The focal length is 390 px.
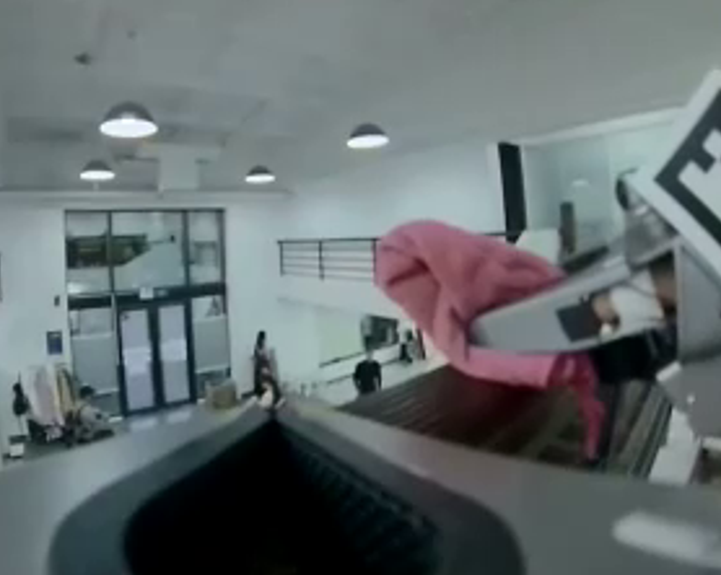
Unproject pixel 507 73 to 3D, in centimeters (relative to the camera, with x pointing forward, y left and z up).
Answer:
(424.7, -185.7, 244.2)

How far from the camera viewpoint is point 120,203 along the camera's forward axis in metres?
6.044

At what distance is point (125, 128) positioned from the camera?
269.4cm

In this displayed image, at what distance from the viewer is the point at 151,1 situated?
273.7 cm

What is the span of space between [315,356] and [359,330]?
1.395 m

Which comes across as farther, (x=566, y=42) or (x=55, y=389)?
(x=55, y=389)

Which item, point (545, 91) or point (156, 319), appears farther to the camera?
point (156, 319)

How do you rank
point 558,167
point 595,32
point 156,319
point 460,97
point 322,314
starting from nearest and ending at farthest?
point 595,32 → point 460,97 → point 558,167 → point 156,319 → point 322,314

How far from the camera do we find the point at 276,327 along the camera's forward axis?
872.3 cm

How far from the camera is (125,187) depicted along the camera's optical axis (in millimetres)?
5964

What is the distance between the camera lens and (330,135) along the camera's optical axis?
6.497 metres

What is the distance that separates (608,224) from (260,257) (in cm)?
645.5

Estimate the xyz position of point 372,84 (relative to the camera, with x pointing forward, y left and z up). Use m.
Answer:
(5.581, -0.290, 3.114)

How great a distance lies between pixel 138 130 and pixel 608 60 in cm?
473.8

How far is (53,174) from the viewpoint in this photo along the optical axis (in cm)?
505.2

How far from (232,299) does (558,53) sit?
705.3cm

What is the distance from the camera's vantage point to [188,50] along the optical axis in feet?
12.281

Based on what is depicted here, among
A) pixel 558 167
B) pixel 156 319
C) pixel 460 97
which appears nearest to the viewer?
pixel 460 97

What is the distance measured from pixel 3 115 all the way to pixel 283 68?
4.377 metres

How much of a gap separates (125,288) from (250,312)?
272.2cm

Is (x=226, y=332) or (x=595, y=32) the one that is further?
(x=226, y=332)

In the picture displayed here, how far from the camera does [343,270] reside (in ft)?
23.595

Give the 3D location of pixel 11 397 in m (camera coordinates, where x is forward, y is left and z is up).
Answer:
(4.921, 5.647, -2.178)
